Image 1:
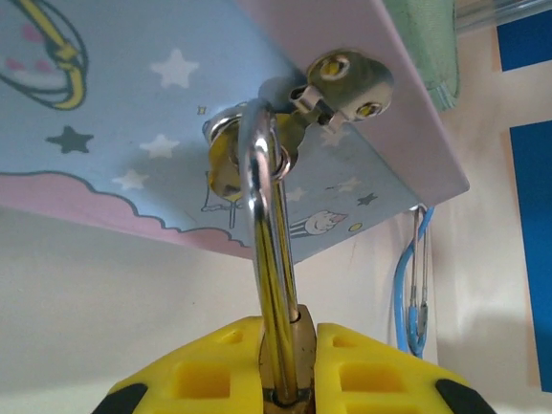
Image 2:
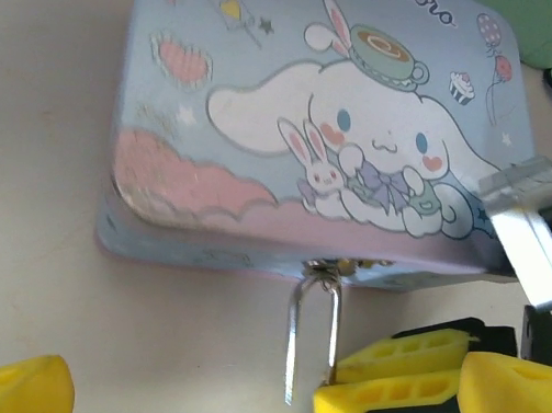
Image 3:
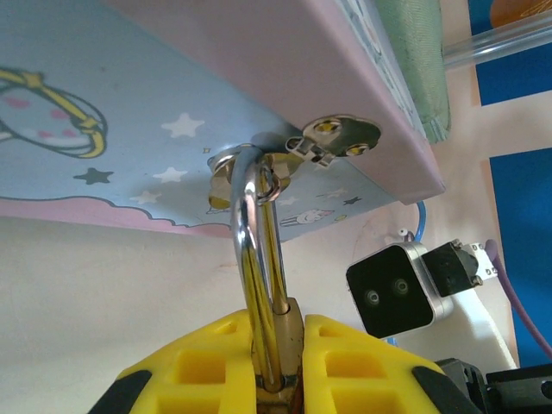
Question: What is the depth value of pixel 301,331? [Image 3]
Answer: 3.3 inches

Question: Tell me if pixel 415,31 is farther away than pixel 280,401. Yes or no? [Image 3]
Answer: Yes

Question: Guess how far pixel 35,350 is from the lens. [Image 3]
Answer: 3.7 inches

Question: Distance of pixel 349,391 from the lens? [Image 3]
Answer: 2.3 inches

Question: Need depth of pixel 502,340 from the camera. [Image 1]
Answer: 22.6 inches

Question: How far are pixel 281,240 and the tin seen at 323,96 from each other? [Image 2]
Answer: 2.1 inches

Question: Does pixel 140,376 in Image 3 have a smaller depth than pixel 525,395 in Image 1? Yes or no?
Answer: Yes

